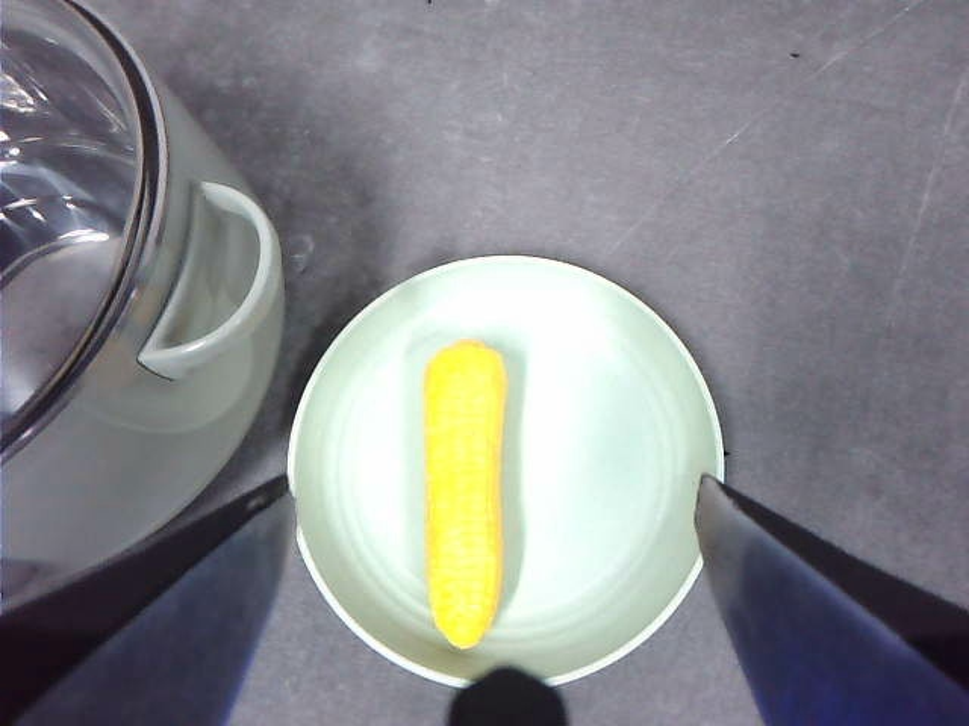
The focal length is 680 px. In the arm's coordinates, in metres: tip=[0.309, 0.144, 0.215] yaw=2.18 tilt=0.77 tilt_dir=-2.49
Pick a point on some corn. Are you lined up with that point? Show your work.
Corn: pixel (465, 384)
Where the gripper would land, going straight down: (509, 582)
Gap right in the image ~ -0.019 m
Gap up in the image ~ 0.083 m
Image right, in the arm's axes = (cos(yaw), sin(yaw)) = (cos(2.18), sin(2.18)) = (-0.572, 0.820)
Image up, in the arm's axes = (-sin(yaw), cos(yaw)) = (-0.820, -0.572)
Move = gap right * image right + gap up * image up = -0.019 * (-0.572, 0.820) + 0.083 * (-0.820, -0.572) = (-0.057, -0.063) m
Target = tip + move = (0.309, 0.144) + (-0.057, -0.063) = (0.252, 0.081) m
Distance to move = sqrt((-0.057)**2 + (-0.063)**2) = 0.085 m
Lined up (within 0.02 m)? 0.085 >= 0.02, so no
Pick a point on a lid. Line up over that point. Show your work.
Lid: pixel (68, 121)
Where the gripper would land, going straight down: (509, 582)
Gap right in the image ~ -0.212 m
Gap up in the image ~ 0.204 m
Image right, in the arm's axes = (cos(yaw), sin(yaw)) = (cos(2.18), sin(2.18)) = (-0.572, 0.820)
Image up, in the arm's axes = (-sin(yaw), cos(yaw)) = (-0.820, -0.572)
Move = gap right * image right + gap up * image up = -0.212 * (-0.572, 0.820) + 0.204 * (-0.820, -0.572) = (-0.046, -0.291) m
Target = tip + move = (0.309, 0.144) + (-0.046, -0.291) = (0.263, -0.147) m
Distance to move = sqrt((-0.046)**2 + (-0.291)**2) = 0.295 m
Lined up before moving (within 0.02 m)? 0.295 >= 0.02, so no
